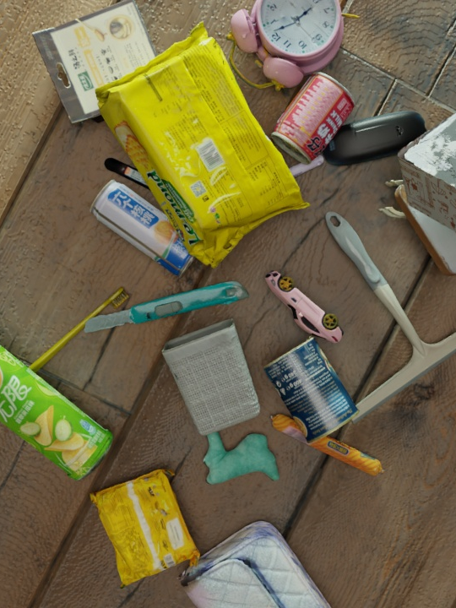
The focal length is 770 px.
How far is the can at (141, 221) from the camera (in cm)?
94.1
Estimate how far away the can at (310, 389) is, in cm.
95.2
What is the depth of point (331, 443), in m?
0.981
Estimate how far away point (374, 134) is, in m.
0.962
